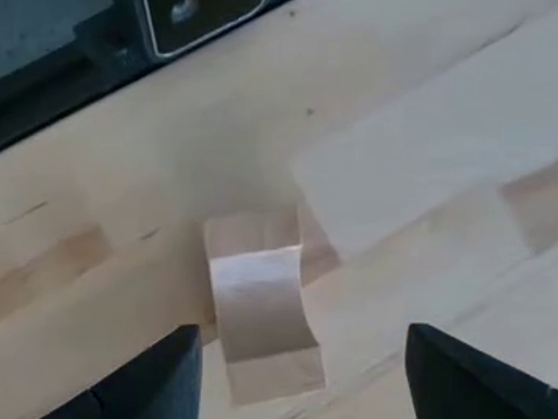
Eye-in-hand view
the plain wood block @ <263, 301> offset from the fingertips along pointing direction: 2 inches
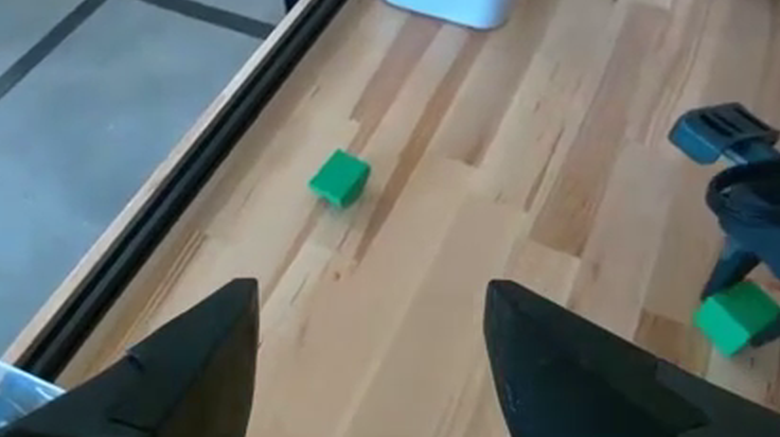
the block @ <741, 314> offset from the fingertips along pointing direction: 9 inches
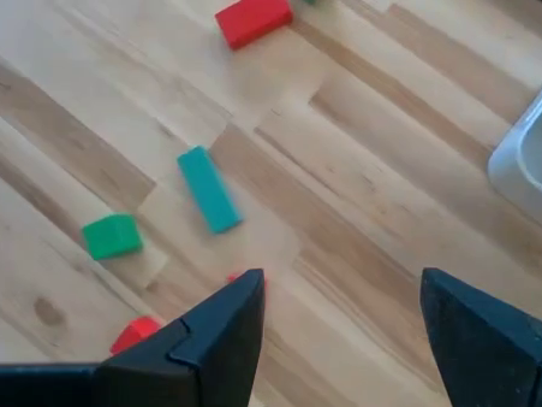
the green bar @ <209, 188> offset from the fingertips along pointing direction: 9 inches
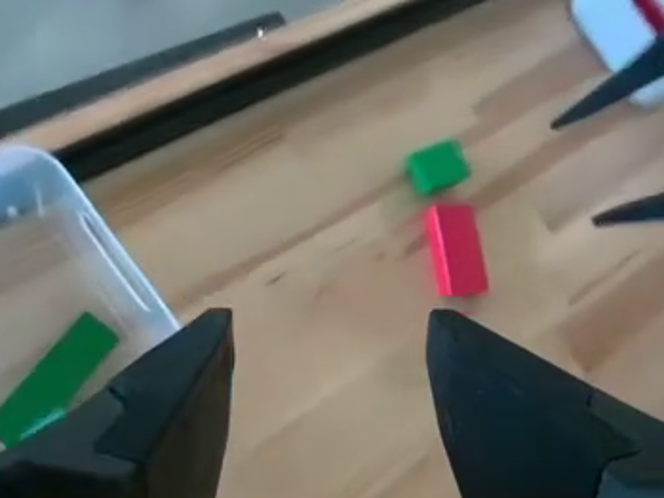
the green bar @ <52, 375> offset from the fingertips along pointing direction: 7 inches
